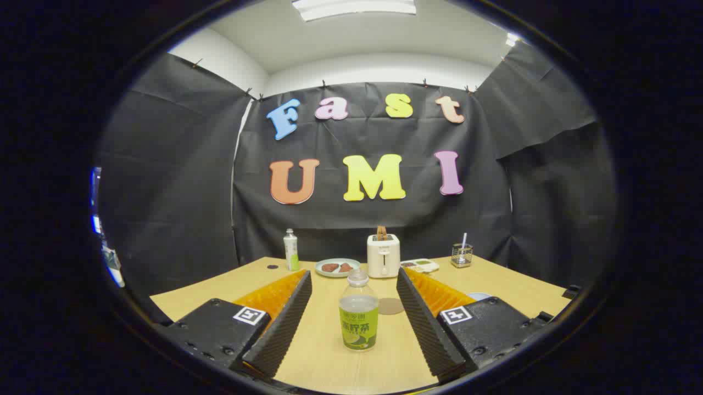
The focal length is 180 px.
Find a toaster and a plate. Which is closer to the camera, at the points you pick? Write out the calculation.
Toaster: pixel (383, 255), depth ≈ 59.6 cm
Plate: pixel (337, 266), depth ≈ 70.9 cm
Comparison: 59.6 < 70.9
Answer: toaster
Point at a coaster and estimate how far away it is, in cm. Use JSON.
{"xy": [391, 306], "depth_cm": 38.0}
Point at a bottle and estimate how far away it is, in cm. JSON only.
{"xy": [358, 312], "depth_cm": 19.4}
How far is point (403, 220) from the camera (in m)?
0.872
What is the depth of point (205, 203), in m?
0.652
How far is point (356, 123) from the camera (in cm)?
95.2
